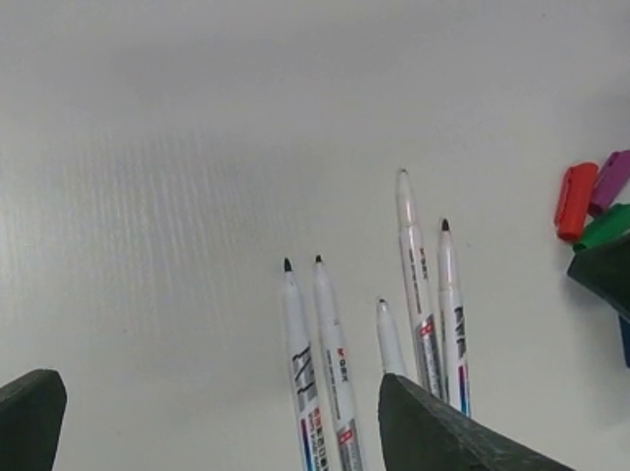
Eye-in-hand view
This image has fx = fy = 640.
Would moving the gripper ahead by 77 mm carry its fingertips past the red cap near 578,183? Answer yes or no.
no
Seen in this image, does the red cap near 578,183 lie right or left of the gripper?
right
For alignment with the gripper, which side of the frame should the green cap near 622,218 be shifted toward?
left
